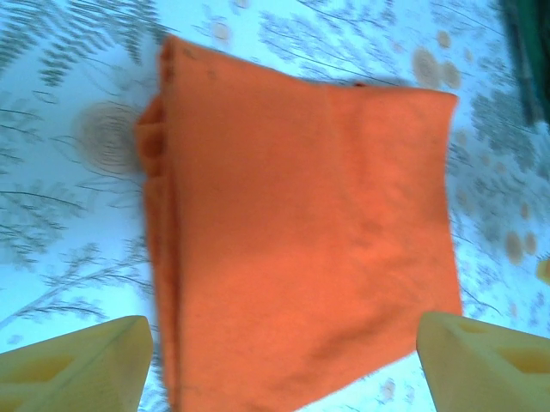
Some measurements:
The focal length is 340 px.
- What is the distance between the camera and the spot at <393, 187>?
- 24.7 cm
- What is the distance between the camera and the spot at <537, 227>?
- 40.4 cm
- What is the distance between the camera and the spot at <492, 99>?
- 38.6 cm
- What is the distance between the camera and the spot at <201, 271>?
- 16.4 cm
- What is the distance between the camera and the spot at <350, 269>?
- 21.7 cm
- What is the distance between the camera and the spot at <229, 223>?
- 17.5 cm
